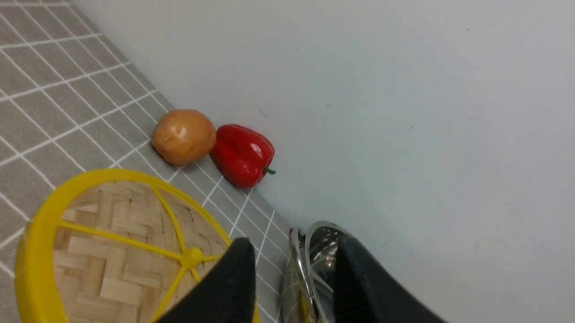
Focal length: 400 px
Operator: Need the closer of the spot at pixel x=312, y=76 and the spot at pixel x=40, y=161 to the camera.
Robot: The spot at pixel x=40, y=161.
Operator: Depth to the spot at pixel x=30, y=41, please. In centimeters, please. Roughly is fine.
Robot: 41 cm.
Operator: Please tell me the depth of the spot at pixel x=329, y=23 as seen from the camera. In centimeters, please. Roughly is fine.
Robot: 50 cm.
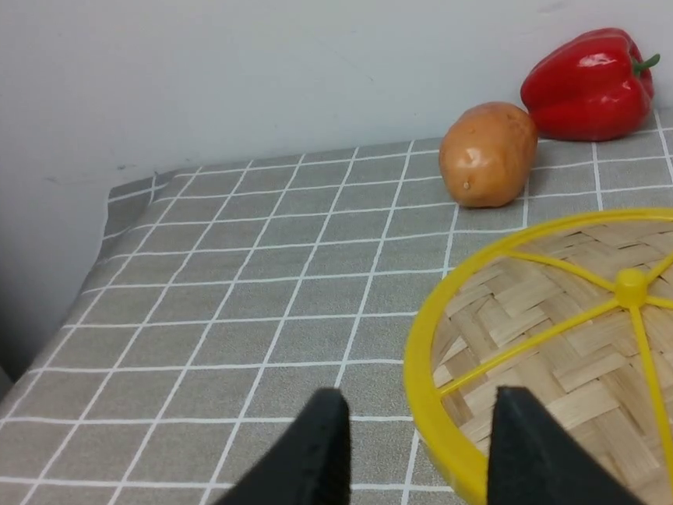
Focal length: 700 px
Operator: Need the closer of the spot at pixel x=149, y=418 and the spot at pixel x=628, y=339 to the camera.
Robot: The spot at pixel x=628, y=339.
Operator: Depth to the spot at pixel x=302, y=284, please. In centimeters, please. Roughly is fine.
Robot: 45 cm.
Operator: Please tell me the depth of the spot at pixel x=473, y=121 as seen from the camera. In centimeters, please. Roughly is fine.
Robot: 46 cm.
